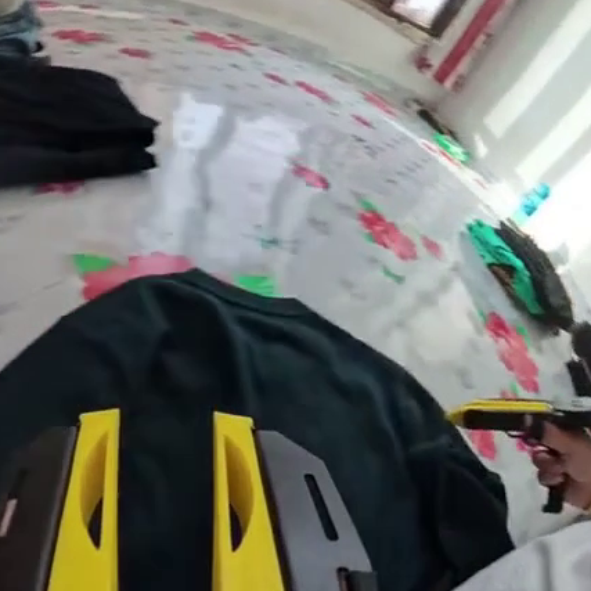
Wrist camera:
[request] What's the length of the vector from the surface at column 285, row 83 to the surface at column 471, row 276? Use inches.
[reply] 31.5 in.
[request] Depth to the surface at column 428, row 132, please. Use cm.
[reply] 190.6 cm.
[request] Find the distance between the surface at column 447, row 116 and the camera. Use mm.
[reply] 2117 mm.
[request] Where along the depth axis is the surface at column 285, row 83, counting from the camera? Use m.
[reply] 1.219 m.
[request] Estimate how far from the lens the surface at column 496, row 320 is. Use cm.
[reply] 86.2 cm.
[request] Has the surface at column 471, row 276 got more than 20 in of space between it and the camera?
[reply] Yes.
